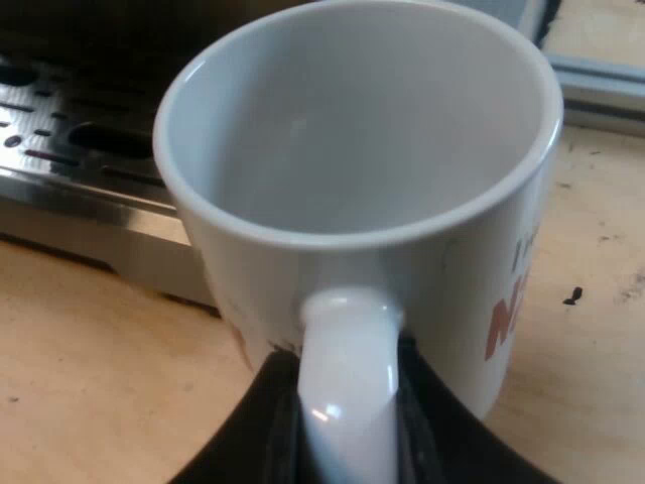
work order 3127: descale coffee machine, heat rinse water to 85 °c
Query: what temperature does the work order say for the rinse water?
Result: the work order says 85 °c.
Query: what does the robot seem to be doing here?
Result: gripping something by its handle
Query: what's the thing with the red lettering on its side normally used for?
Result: it's a mug, used for drinking things like coffee or tea.
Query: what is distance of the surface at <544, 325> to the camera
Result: 29.7 cm
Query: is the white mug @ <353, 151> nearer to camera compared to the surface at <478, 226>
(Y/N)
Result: N
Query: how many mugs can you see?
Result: there's one mug.
